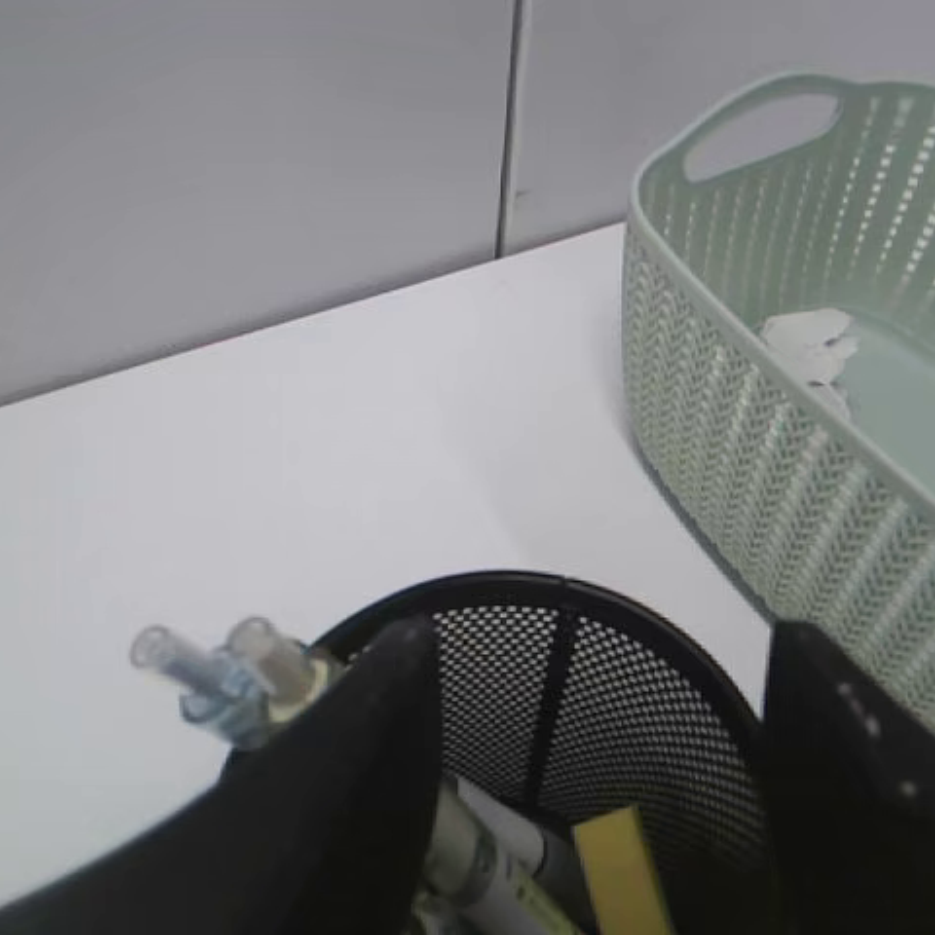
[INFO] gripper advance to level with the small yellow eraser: 2.7cm
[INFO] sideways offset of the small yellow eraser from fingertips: 0.6cm right
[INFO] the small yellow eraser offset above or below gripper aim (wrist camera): 6.2cm down
